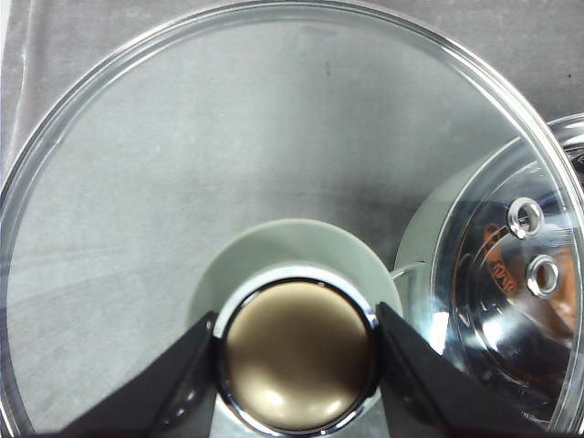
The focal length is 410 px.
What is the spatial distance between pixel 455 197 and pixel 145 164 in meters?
0.312

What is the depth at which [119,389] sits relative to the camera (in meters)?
0.069

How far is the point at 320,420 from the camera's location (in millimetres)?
83

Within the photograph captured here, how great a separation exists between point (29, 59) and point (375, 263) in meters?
0.497

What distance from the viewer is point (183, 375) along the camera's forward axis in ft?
0.242

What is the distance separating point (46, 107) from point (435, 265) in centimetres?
43.0

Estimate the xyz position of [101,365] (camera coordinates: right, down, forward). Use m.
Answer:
(-0.192, 0.140, 0.396)

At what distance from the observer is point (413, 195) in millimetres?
401

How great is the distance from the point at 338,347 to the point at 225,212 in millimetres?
337

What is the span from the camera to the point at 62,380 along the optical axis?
397mm

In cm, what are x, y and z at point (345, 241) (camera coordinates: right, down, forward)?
(1.2, 0.7, 12.1)

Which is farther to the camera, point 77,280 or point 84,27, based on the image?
point 84,27

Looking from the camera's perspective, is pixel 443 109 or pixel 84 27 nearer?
pixel 443 109

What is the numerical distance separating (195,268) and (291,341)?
336 mm

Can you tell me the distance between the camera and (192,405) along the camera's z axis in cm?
7.6

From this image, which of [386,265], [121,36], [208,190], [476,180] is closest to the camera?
[476,180]

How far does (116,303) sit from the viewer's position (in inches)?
15.96

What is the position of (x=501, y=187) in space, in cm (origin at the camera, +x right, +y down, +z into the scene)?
(12.5, -1.9, 26.3)

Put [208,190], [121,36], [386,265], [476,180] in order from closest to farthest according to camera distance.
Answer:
[476,180]
[386,265]
[208,190]
[121,36]

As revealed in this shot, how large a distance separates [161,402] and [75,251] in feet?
1.337

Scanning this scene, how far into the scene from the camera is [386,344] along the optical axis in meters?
0.088

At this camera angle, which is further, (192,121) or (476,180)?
(192,121)

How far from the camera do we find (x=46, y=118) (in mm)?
153
